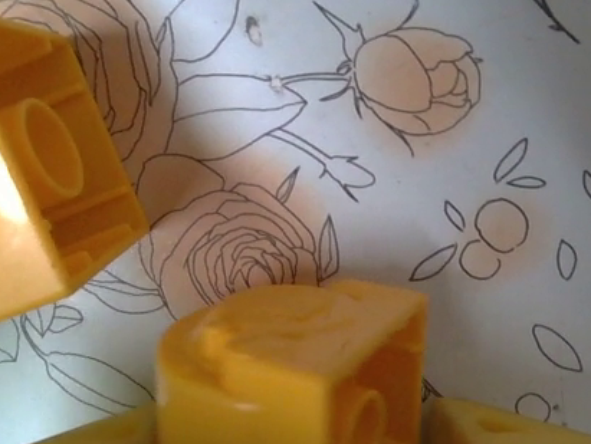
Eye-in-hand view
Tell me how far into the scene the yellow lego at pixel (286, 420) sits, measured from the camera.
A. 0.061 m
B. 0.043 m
A
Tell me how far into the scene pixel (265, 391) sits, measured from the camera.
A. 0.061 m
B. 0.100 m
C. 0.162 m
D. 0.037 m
A
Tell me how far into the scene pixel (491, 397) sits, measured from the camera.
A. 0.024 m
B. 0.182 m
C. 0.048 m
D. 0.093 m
D
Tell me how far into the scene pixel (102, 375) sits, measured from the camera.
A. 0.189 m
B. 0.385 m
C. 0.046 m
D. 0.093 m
D
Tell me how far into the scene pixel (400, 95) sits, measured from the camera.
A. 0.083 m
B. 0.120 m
A
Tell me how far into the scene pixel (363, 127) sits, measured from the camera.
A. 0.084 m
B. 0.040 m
A
